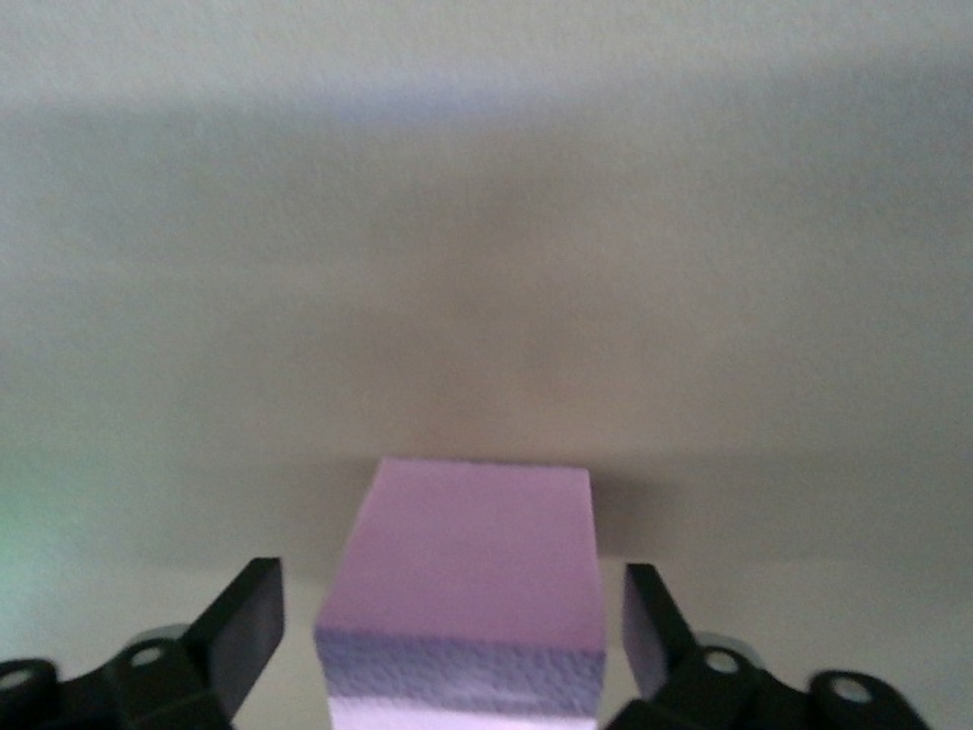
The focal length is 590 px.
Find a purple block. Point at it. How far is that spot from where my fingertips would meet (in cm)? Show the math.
Where the fingertips would meet: at (454, 594), depth ≈ 16.4 cm
Purple block: at (461, 619), depth ≈ 12.0 cm
Forward = object depth - fingertip depth = 12.0 - 16.4 = -4.4 cm
Right of the fingertips ≈ 0.4 cm
Down from the fingertips ≈ -1.2 cm
Straight-line distance = sqrt(forward^2 + right^2 + down^2) = sqrt((-4.4)^2 + 0.4^2 + (-1.2)^2) = 4.6 cm
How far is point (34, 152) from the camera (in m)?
0.133
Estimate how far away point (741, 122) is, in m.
0.115
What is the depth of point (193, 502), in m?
0.185
